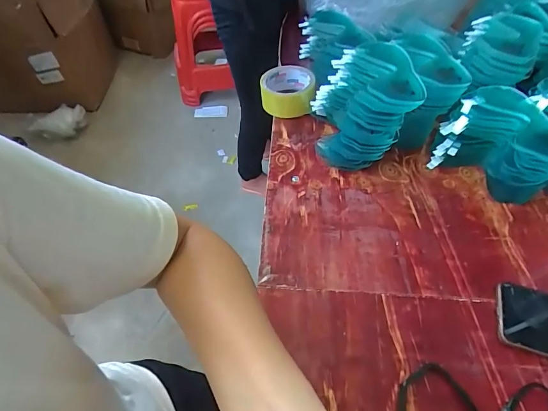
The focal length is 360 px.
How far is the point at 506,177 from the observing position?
457 mm

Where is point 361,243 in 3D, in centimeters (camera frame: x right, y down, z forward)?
(11.1, 4.8, 45.3)

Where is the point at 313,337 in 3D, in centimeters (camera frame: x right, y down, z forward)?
(4.2, 14.0, 37.7)

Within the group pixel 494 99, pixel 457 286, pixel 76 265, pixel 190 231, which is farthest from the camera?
pixel 494 99

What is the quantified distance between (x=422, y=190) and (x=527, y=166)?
0.126 meters

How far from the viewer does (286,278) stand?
16.43 inches

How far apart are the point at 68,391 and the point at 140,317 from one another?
36.05 inches

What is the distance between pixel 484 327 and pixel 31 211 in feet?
1.420

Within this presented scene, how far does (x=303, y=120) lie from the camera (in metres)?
0.603

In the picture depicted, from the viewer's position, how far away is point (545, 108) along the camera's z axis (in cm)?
48.3

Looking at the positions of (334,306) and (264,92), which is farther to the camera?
(264,92)

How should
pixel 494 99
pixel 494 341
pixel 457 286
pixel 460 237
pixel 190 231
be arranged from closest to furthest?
pixel 190 231 → pixel 494 341 → pixel 457 286 → pixel 460 237 → pixel 494 99

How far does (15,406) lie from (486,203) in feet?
1.789

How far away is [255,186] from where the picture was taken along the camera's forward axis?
1340mm

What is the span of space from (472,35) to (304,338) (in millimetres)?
570

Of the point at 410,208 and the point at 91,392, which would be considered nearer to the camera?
the point at 91,392

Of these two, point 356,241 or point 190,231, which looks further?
point 356,241

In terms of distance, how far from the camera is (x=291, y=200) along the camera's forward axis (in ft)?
1.611

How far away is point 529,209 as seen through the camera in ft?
1.614

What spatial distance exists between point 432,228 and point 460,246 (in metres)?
0.040

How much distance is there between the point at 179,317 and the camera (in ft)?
1.002

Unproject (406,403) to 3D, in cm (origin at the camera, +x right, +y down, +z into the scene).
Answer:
(12.7, 19.1, 34.2)

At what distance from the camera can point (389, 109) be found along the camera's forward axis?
0.462m
